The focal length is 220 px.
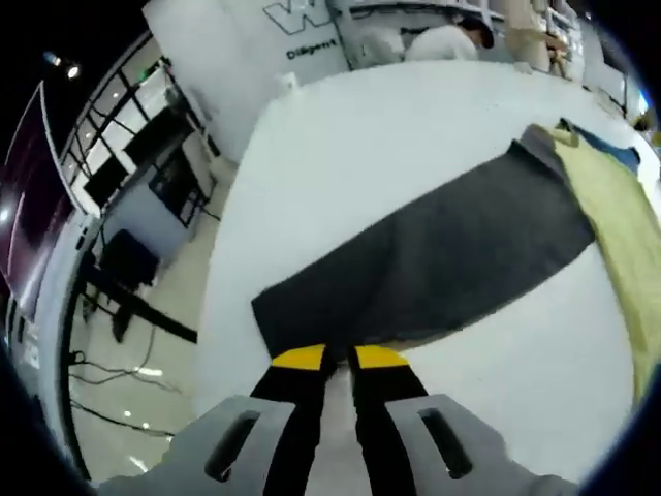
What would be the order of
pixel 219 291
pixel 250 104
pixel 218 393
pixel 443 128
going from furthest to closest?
pixel 250 104, pixel 443 128, pixel 219 291, pixel 218 393

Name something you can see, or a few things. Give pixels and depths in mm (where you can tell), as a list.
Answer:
- white desk [413,124]
- yellow garment [620,222]
- dark grey template [434,264]: 153 mm

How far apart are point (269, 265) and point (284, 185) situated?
0.134 meters

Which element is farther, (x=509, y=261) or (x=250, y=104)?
(x=250, y=104)

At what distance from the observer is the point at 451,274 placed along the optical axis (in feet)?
0.473

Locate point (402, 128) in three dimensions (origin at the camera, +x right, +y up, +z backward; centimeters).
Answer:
(11.6, 21.3, -33.1)

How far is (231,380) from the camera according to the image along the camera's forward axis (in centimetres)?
13.6

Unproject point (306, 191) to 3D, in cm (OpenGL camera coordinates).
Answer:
(-3.7, 7.3, -26.6)

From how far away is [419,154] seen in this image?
0.873ft

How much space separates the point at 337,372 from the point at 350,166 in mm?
244

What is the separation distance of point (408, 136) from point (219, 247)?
320 mm

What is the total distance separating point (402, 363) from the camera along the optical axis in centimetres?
9.2

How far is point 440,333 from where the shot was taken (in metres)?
0.124

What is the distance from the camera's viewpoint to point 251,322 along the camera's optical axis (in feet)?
0.549

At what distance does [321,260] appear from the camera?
0.183 metres

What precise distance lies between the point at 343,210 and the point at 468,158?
0.625ft

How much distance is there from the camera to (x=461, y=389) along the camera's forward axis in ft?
0.334

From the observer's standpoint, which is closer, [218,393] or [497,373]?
[497,373]
